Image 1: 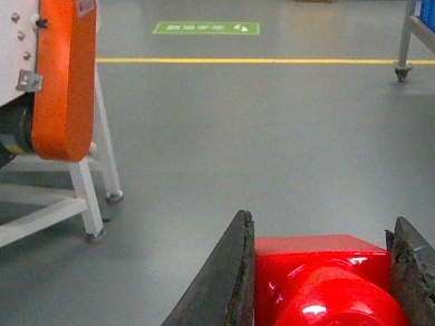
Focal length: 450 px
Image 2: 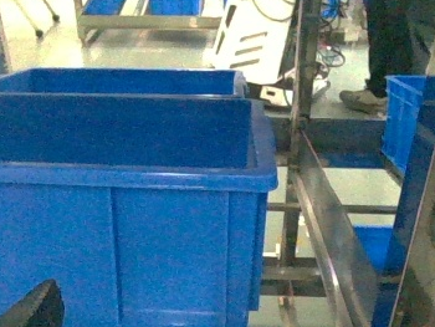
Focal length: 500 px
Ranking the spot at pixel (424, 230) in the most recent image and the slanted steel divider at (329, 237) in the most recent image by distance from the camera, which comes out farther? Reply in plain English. When the spot at pixel (424, 230) in the most recent image and the slanted steel divider at (329, 237) in the most recent image are compared by camera distance, the farther is the slanted steel divider at (329, 237) in the most recent image.
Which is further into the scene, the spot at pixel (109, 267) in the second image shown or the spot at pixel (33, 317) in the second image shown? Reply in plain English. Of the spot at pixel (109, 267) in the second image shown and the spot at pixel (33, 317) in the second image shown, the one sitting further away is the spot at pixel (109, 267) in the second image shown.
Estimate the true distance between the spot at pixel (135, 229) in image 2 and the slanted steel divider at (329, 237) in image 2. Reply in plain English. The direct distance between the spot at pixel (135, 229) in image 2 and the slanted steel divider at (329, 237) in image 2 works out to 36.4 cm.
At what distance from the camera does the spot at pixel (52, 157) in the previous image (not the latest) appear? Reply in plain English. Measured from the camera, the spot at pixel (52, 157) in the previous image (not the latest) is 116.4 cm away.
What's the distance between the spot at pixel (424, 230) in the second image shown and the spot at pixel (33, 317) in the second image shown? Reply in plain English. distance from the spot at pixel (424, 230) in the second image shown to the spot at pixel (33, 317) in the second image shown is roughly 29.5 cm
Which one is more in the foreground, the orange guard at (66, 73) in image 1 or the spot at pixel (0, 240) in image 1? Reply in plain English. From the camera's viewpoint, the closer of the orange guard at (66, 73) in image 1 and the spot at pixel (0, 240) in image 1 is the orange guard at (66, 73) in image 1.
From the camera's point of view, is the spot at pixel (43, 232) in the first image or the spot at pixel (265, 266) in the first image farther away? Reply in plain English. When the spot at pixel (265, 266) in the first image and the spot at pixel (43, 232) in the first image are compared by camera distance, the farther is the spot at pixel (43, 232) in the first image.
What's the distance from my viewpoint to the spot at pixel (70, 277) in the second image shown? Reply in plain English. The camera sees the spot at pixel (70, 277) in the second image shown at a depth of 45.8 cm.
